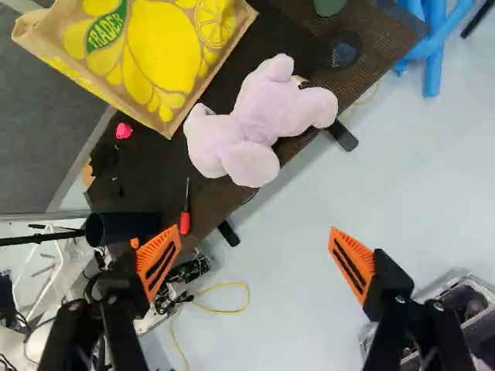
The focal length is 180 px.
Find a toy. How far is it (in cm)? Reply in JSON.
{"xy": [258, 116], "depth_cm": 33.2}
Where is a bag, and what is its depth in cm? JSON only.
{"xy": [162, 47], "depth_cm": 44.4}
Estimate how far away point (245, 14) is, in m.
0.47
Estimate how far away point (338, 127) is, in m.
0.93
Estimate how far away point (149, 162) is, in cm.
61.9
